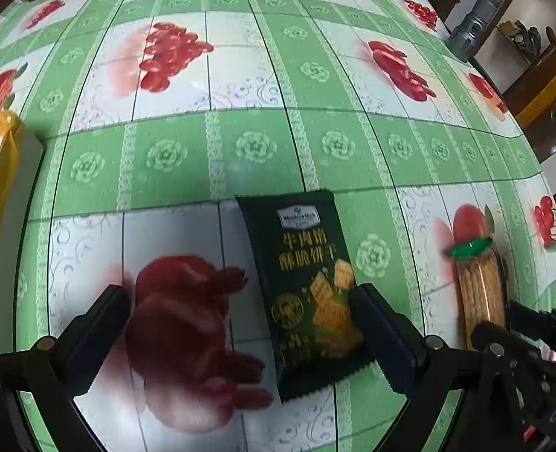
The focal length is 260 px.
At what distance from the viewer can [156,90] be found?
139 millimetres

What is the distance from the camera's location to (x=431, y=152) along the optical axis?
0.571 ft

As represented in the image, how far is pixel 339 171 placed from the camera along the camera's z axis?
147 millimetres

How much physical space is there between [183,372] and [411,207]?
0.511 feet

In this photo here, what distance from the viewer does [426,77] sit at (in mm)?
214

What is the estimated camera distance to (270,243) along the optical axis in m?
0.114

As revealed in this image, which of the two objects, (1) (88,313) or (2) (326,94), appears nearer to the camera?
(1) (88,313)

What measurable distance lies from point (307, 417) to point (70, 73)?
279 mm

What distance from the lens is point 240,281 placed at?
11.8 cm

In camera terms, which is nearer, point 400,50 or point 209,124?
point 209,124

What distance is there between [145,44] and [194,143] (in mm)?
115

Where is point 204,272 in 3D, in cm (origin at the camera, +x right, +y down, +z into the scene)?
(-3.3, 2.2, 11.5)

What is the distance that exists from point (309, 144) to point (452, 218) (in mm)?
116

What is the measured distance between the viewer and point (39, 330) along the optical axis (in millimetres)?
85

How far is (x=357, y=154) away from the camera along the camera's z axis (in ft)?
0.505

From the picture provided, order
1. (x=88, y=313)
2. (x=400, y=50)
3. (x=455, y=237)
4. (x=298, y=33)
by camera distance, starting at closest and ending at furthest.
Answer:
1. (x=88, y=313)
2. (x=455, y=237)
3. (x=298, y=33)
4. (x=400, y=50)

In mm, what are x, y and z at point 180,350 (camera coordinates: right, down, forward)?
(-42, 56, 102)

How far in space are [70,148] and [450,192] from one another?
10.26 inches

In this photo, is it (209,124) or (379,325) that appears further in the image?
(209,124)

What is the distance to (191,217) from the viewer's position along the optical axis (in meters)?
0.121

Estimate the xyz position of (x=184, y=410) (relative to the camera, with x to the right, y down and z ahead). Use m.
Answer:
(-0.039, 0.086, 0.094)

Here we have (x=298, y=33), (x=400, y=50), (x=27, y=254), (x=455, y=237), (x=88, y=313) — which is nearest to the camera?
(x=88, y=313)

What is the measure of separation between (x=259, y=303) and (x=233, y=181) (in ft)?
0.202
